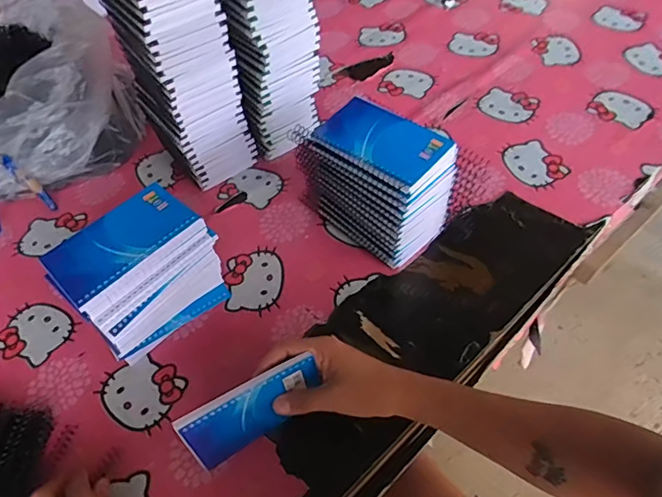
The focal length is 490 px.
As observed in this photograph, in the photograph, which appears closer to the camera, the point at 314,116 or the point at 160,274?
the point at 160,274

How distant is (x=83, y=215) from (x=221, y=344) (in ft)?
0.964

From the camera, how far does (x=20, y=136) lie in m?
0.624

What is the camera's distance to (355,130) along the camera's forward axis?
528 mm

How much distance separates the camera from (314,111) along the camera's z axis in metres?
0.698

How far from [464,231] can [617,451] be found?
263 mm

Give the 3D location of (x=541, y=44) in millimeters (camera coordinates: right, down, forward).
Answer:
(358, -347, 860)

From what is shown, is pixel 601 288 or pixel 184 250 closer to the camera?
pixel 184 250

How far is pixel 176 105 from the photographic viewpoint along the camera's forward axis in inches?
22.01

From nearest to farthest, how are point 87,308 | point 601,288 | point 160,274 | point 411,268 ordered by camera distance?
point 87,308, point 160,274, point 411,268, point 601,288

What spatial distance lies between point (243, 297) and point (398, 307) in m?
0.180

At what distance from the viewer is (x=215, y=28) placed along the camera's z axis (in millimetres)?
526

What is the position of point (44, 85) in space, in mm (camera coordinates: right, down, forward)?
(-363, -206, 601)

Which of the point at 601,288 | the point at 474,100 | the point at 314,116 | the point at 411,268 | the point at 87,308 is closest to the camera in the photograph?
the point at 87,308

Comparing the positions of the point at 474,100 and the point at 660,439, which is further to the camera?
the point at 474,100

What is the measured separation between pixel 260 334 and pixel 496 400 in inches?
9.75

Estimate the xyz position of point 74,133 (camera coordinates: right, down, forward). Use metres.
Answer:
(-0.354, -0.158, 0.657)

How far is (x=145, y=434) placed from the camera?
47.8 cm

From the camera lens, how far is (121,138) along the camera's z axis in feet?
2.306

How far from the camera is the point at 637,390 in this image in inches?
58.57

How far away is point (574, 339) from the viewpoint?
5.010ft

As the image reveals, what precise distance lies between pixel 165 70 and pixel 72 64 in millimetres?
183

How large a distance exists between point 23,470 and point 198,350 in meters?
0.193
